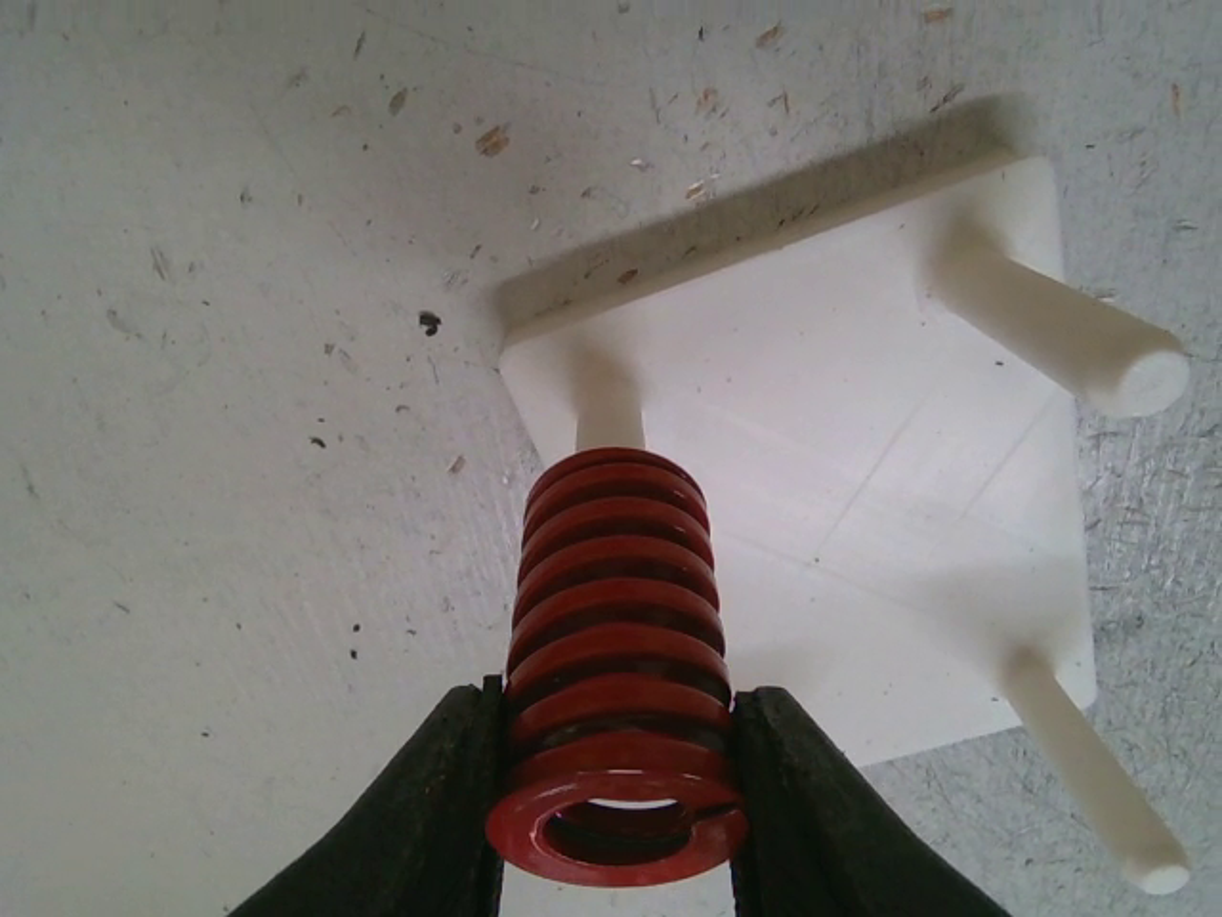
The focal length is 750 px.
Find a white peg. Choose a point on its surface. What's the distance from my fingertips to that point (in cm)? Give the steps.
Where the fingertips would meet: pixel (628, 729), depth ≈ 9.5 cm
White peg: pixel (1131, 830), depth ≈ 16.3 cm
Forward = object depth − fingertip depth = 16.3 − 9.5 = 6.8 cm
Right of the fingertips ≈ 11.2 cm
Down from the fingertips ≈ 4.7 cm
Total distance = √(forward² + right² + down²) = √(6.8² + 11.2² + 4.7²) = 13.9 cm
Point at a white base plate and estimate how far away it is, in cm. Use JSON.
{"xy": [881, 459], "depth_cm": 17.6}
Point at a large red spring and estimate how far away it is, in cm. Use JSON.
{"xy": [621, 793], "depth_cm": 7.9}
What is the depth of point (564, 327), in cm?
16.4
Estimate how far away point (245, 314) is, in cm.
17.0
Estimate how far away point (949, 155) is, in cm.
15.8
